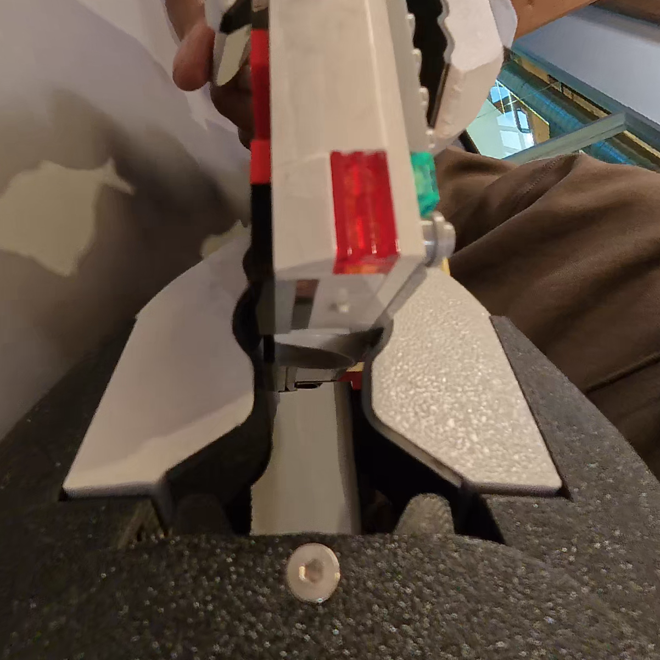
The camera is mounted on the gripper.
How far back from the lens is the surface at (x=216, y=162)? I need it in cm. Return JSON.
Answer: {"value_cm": 26.2}
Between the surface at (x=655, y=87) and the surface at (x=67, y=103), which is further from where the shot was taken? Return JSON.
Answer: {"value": "surface at (x=655, y=87)"}
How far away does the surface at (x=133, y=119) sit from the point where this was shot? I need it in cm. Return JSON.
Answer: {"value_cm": 19.0}
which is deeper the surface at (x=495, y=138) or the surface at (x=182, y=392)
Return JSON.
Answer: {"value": "surface at (x=495, y=138)"}
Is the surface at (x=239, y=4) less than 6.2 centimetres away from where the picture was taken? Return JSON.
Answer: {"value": false}
